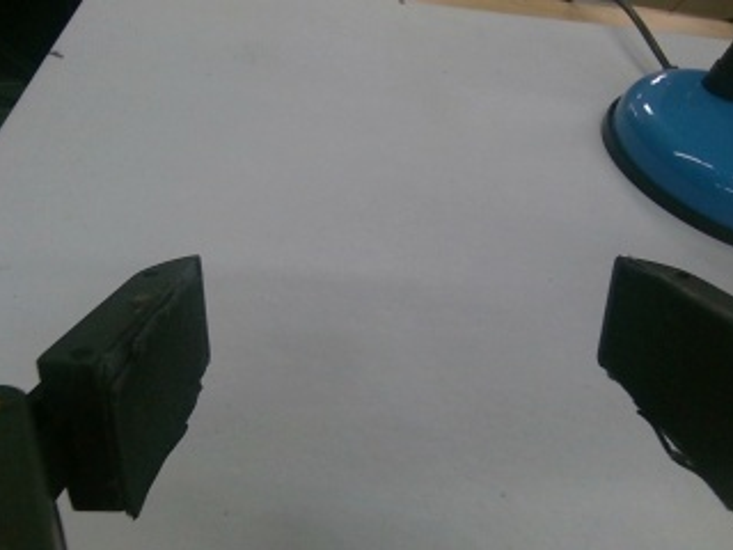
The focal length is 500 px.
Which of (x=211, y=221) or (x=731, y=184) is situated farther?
(x=731, y=184)

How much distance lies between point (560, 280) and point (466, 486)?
98 mm

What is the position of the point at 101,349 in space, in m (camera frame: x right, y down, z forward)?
(-0.034, 0.010, 0.063)

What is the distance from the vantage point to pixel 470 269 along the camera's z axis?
0.200 meters

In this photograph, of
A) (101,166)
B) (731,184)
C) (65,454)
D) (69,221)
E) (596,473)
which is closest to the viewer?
(65,454)

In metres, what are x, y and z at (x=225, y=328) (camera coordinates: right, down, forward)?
(-0.047, 0.018, 0.164)

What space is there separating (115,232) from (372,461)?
12.4cm

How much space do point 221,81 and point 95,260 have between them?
0.131 m

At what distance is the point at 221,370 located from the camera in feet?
0.505

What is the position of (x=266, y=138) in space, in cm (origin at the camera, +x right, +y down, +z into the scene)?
(-4.7, -6.4, 23.4)

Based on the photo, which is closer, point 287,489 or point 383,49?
point 287,489

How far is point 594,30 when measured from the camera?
0.388 m

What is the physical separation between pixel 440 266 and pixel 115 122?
16.2 cm

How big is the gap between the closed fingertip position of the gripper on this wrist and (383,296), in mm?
72

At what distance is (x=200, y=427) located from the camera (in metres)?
0.141

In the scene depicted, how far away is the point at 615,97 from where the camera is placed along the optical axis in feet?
1.048

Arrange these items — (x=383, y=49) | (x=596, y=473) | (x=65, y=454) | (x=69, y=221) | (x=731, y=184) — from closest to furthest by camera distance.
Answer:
(x=65, y=454) → (x=596, y=473) → (x=69, y=221) → (x=731, y=184) → (x=383, y=49)

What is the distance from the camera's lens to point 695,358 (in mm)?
79

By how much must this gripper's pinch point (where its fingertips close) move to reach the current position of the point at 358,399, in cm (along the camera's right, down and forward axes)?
(-0.9, 3.7, 4.3)

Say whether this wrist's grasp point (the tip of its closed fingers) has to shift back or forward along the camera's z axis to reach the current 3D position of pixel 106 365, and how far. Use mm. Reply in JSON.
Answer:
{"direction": "back", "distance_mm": 51}

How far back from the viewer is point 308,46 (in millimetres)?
299

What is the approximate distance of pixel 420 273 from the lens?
194 mm

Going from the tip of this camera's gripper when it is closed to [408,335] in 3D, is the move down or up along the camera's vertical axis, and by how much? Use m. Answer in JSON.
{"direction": "down", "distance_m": 0.019}

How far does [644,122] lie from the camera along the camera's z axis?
260 millimetres

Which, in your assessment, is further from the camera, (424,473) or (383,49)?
(383,49)

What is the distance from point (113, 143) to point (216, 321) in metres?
0.108

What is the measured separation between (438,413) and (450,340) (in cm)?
2.9
